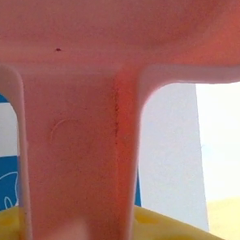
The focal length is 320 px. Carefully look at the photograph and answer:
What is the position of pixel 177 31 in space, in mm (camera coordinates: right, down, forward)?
(19, -29, 107)

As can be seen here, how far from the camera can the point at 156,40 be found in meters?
0.105

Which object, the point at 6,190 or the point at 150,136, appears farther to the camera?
the point at 150,136

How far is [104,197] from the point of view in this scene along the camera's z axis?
0.243 ft

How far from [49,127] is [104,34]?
0.043m

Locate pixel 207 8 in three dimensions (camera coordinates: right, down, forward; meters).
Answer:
(0.028, -0.037, 0.108)

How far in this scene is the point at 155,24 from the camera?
10.3 cm

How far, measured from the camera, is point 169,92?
0.820 meters

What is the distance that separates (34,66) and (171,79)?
0.030 metres

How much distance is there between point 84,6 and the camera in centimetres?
9.4

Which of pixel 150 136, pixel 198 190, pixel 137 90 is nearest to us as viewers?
pixel 137 90

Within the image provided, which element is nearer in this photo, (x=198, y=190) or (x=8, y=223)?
(x=8, y=223)

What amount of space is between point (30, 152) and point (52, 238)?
0.067 ft

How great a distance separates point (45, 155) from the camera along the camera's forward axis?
6.8cm

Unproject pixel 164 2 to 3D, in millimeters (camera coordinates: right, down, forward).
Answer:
(14, -38, 103)

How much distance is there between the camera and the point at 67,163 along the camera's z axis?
0.070m

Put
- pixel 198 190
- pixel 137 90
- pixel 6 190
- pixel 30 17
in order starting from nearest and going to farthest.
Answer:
pixel 137 90, pixel 30 17, pixel 6 190, pixel 198 190

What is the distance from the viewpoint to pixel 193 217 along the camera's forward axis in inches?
32.74

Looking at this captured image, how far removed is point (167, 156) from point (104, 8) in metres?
0.730

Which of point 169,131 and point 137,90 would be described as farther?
point 169,131

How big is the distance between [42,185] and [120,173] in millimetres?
18

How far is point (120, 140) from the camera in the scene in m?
0.072

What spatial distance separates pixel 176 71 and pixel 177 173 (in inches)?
30.29
